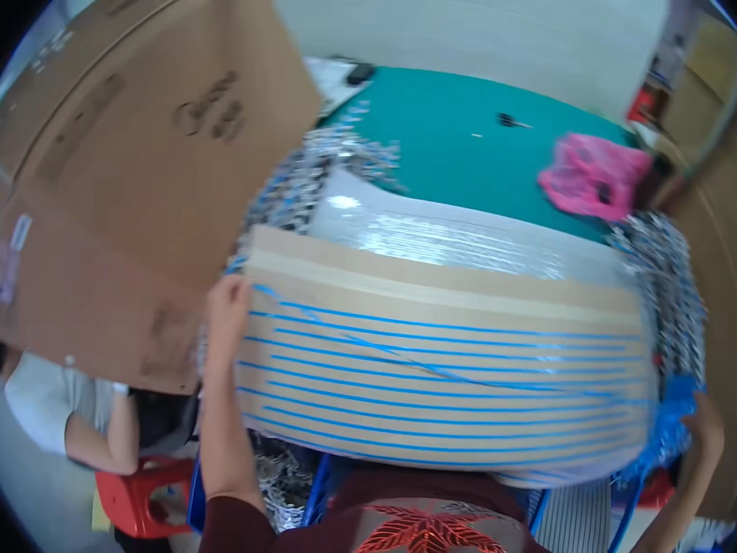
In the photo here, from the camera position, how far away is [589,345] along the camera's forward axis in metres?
0.381

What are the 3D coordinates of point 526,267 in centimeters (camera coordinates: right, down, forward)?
(31.3, -2.0, 50.1)

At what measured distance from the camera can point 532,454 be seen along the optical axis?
1.101 ft

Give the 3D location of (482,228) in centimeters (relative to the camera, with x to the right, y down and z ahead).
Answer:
(23.5, -10.1, 55.0)

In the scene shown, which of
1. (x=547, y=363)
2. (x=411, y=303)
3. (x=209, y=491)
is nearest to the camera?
(x=209, y=491)

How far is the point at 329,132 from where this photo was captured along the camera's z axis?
57.9 centimetres

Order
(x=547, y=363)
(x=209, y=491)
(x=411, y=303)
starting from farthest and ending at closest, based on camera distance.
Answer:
(x=411, y=303) → (x=547, y=363) → (x=209, y=491)

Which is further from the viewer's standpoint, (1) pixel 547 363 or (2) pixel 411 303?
(2) pixel 411 303

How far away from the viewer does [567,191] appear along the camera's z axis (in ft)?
1.751

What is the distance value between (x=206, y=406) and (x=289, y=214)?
37.1 centimetres

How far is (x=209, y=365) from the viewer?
31.5cm

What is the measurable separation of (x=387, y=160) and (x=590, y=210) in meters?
0.518

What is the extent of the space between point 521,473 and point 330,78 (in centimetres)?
124.7

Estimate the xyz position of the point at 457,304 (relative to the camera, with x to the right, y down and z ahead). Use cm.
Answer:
(16.0, 5.0, 49.4)

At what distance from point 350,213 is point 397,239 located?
10.7 cm

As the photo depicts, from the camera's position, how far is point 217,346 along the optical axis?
1.071 feet

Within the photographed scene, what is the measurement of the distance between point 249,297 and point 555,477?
2.080 feet

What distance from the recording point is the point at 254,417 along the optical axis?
1.362 ft

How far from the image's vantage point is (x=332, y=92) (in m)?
0.796

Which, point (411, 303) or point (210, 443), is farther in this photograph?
point (411, 303)

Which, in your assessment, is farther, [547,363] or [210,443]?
[547,363]

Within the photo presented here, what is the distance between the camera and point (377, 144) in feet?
2.178

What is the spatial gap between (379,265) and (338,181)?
0.660 ft
